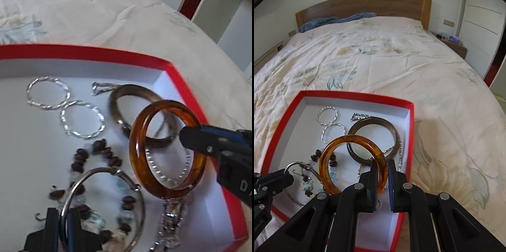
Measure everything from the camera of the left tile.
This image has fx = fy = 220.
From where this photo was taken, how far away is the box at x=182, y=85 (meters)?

I'd say 0.231 m.

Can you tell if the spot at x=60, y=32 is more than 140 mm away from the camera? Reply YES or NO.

YES.

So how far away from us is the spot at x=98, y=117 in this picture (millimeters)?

Approximately 194 mm.

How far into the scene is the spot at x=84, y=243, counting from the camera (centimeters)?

Roughly 7.9 cm from the viewpoint.

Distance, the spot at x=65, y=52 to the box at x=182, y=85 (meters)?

Just about 0.126 m.

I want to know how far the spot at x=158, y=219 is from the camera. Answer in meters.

The camera is 0.161 m from the spot at x=158, y=219.

